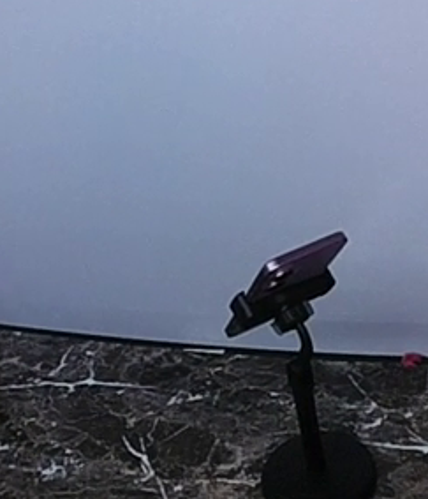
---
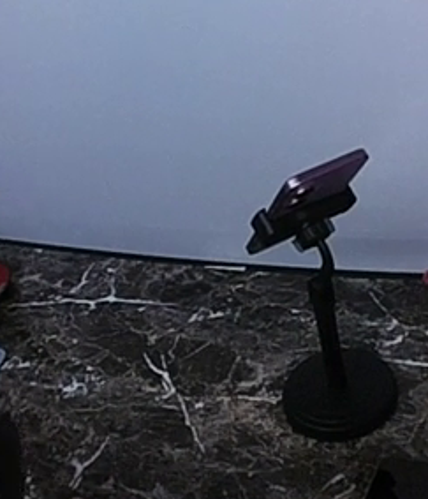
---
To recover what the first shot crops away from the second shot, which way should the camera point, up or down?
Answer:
down
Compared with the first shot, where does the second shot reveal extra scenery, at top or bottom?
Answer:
bottom
